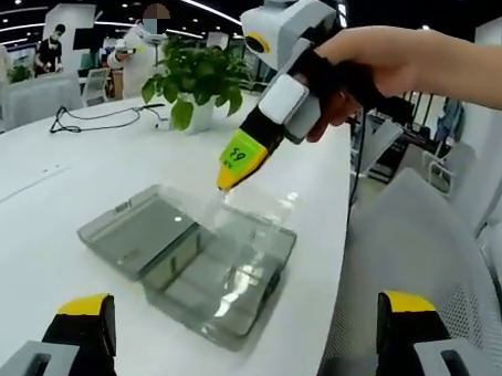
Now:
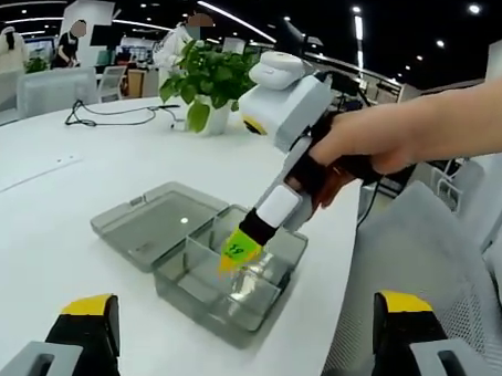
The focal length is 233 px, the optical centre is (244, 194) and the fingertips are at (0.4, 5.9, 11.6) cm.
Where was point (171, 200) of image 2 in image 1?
[156, 204]
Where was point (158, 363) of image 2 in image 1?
[153, 370]
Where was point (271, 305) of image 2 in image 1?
[262, 306]
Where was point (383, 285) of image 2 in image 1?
[377, 277]
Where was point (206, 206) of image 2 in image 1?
[191, 207]
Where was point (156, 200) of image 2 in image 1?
[141, 205]
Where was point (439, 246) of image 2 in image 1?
[433, 235]
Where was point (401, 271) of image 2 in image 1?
[396, 262]
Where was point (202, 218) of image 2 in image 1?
[188, 220]
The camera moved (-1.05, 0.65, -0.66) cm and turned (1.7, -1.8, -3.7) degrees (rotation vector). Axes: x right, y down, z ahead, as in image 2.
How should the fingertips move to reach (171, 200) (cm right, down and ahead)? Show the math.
Match in image 1: (156, 204)
Lens distortion: small
With the camera's turn undone = (156, 204) rotated by (-1.7, 1.8, 3.7) degrees = (163, 205)
Shift in x = 163 - 171 = -8 px, too small to triangulate
Depth by eye ≈ 33.8 cm
Right of the camera ≈ -10.8 cm
Down from the camera ≈ 0.9 cm
From the fingertips = (right, down, depth) - fingertips = (-10.8, 0.9, 33.8) - (0.4, 5.9, 11.6) = (-11.2, -5.0, 22.2) cm
Between the fingers? no
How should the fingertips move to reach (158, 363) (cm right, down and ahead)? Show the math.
Match in image 1: (153, 370)
Lens distortion: too large to triangulate
Depth by eye ≈ 15.5 cm
Right of the camera ≈ -7.5 cm
Down from the camera ≈ 14.8 cm
From the fingertips = (right, down, depth) - fingertips = (-7.5, 14.8, 15.5) - (0.4, 5.9, 11.6) = (-7.9, 8.9, 3.9) cm
Between the fingers? no
